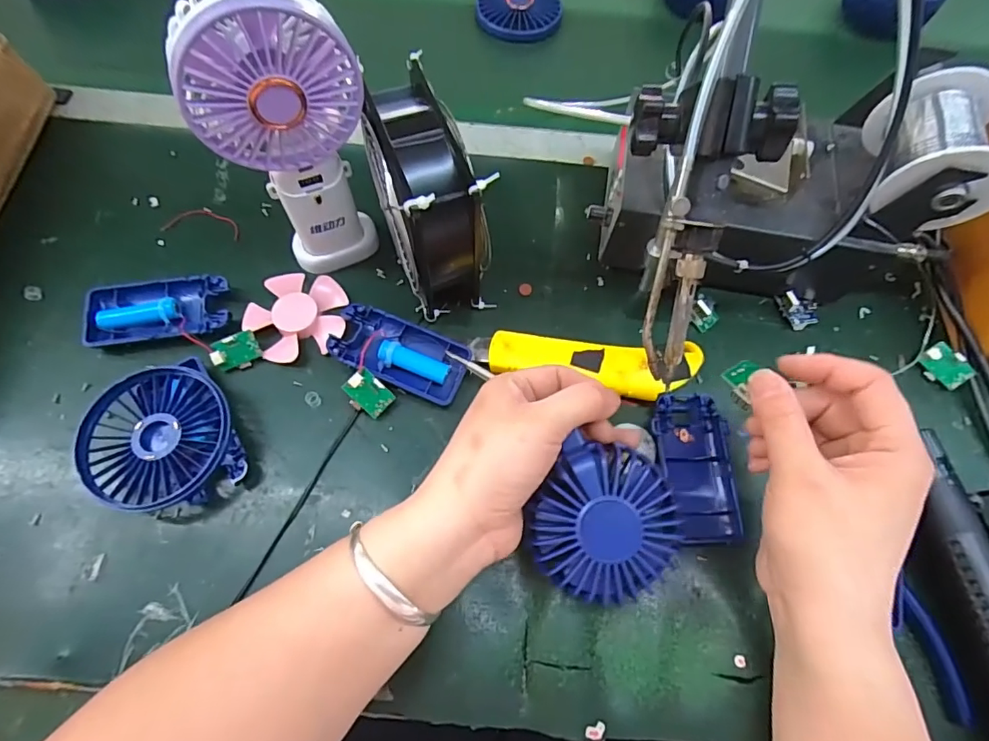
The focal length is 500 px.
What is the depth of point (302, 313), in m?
0.355
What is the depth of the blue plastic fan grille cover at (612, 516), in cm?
26.7
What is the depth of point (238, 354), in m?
0.343
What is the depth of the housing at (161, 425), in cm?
31.5
